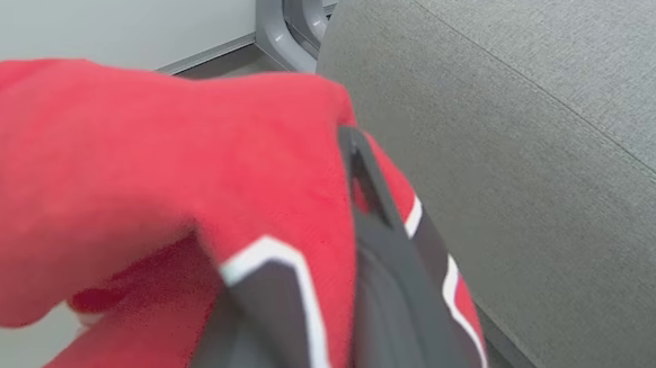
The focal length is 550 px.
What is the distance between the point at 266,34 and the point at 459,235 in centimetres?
46.8

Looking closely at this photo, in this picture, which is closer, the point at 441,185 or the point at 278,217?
the point at 278,217

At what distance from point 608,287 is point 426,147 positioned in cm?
17.9

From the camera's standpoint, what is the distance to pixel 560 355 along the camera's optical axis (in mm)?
462

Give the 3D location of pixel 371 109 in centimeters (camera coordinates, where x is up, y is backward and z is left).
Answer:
(7.3, -53.5, -4.3)

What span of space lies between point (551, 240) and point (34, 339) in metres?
0.51

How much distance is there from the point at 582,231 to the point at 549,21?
0.549 ft

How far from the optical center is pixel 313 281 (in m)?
0.07

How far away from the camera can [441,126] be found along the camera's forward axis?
46.7cm

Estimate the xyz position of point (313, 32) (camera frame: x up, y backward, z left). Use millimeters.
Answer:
(240, -847, 21)

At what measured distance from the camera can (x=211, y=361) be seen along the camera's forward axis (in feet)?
0.21

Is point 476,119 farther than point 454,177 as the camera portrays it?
No

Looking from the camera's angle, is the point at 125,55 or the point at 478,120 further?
the point at 125,55

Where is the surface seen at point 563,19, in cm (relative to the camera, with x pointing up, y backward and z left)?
(13.3, -42.8, -19.1)

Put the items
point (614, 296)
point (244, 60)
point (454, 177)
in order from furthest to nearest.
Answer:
1. point (244, 60)
2. point (454, 177)
3. point (614, 296)

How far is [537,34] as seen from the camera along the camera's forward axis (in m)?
0.42

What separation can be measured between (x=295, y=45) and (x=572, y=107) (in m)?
0.51

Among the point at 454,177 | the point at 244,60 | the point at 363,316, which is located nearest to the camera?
the point at 363,316

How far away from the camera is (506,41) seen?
0.43 metres

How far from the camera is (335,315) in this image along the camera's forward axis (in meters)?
0.07

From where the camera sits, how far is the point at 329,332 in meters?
0.07

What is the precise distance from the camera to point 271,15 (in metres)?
0.81

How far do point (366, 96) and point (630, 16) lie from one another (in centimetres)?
23.9
